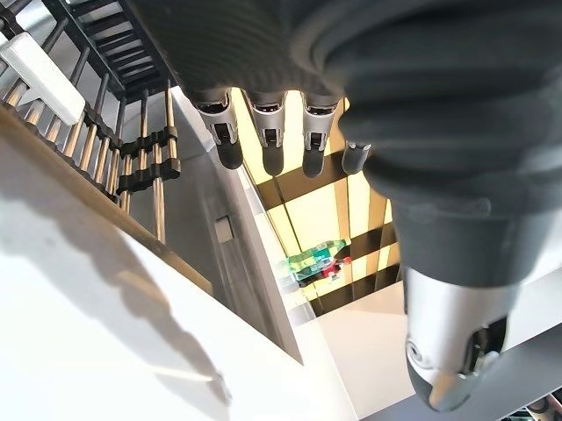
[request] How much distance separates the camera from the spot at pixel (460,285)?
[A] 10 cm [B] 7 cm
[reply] [B] 7 cm
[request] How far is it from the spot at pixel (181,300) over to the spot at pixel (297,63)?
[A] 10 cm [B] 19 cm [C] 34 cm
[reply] [A] 10 cm
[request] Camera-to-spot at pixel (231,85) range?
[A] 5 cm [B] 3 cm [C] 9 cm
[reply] [C] 9 cm
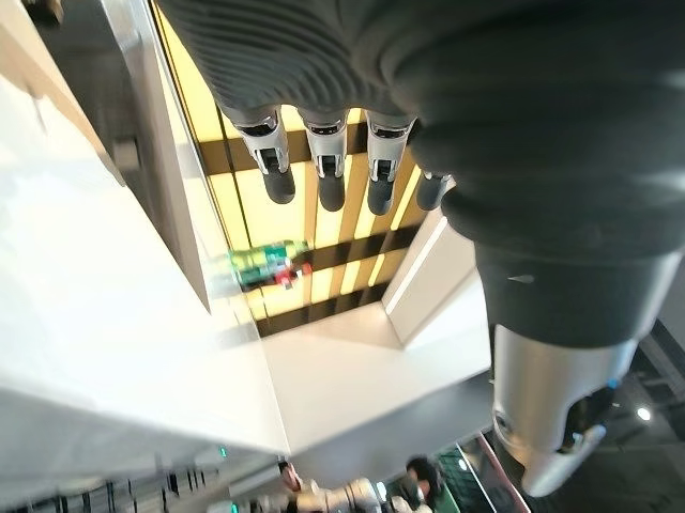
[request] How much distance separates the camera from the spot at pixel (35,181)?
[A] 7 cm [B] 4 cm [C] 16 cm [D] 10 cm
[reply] [D] 10 cm
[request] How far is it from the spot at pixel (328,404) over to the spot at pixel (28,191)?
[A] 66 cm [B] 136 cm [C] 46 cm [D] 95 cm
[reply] [B] 136 cm
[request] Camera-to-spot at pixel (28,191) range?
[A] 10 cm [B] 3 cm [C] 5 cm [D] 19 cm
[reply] [A] 10 cm
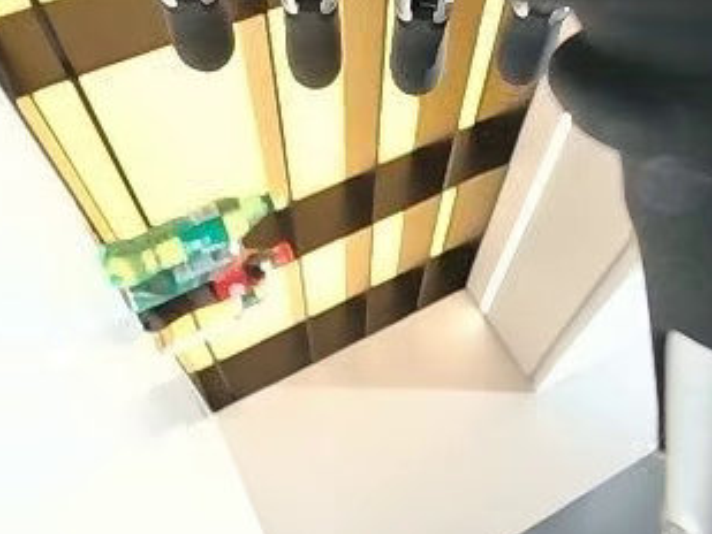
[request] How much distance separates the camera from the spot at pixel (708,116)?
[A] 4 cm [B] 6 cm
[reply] [B] 6 cm
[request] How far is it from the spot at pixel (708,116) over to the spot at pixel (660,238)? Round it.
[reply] 2 cm
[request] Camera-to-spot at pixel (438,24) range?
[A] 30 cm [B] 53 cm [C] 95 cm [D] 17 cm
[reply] [D] 17 cm
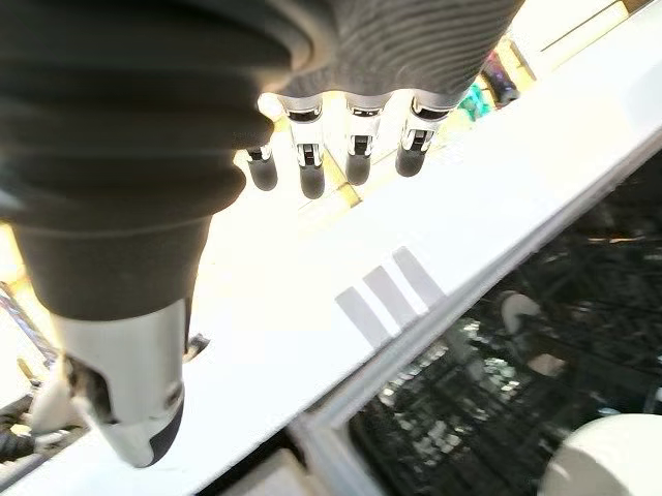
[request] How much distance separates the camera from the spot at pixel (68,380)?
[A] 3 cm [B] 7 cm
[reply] [B] 7 cm
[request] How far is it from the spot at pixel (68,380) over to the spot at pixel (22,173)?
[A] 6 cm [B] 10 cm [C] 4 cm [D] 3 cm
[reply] [C] 4 cm
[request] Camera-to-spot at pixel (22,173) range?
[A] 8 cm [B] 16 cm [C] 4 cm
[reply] [C] 4 cm
